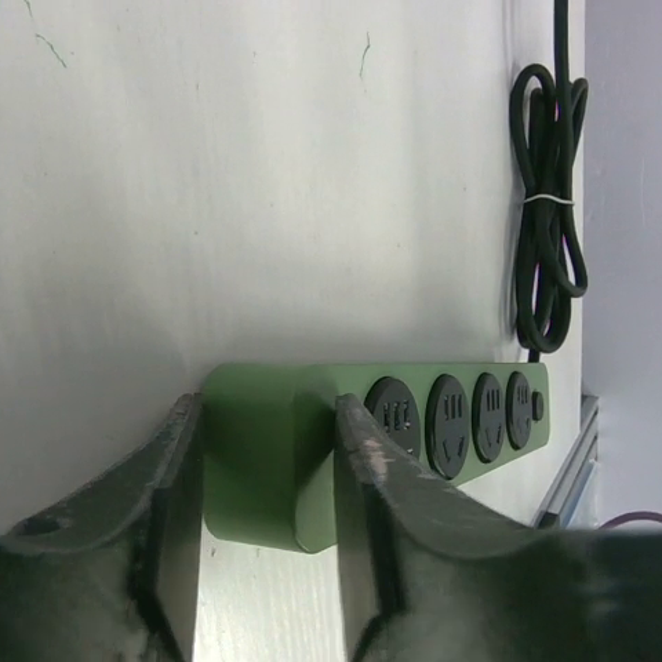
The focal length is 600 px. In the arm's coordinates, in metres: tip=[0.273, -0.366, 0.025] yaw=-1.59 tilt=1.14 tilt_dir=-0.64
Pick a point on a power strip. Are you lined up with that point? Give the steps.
Power strip: pixel (461, 413)
Going straight down, the gripper lands at: (270, 408)
Gap right in the picture ≈ 0.092 m
Gap up in the picture ≈ -0.014 m
Picture right, in the arm's axes = (cos(yaw), sin(yaw)) = (cos(-1.59), sin(-1.59)) = (-0.019, -1.000)
Picture up, in the arm's axes = (-sin(yaw), cos(yaw)) = (1.000, -0.019)
Move = gap right · picture right + gap up · picture up = 0.092 · (-0.019, -1.000) + (-0.014) · (1.000, -0.019) = (-0.016, -0.092) m
Target = tip + move = (0.273, -0.366) + (-0.016, -0.092) = (0.257, -0.458) m
Length of the move = √((-0.016)² + (-0.092)²) = 0.093 m
Lined up (within 0.02 m)? 0.093 ≥ 0.02, so no
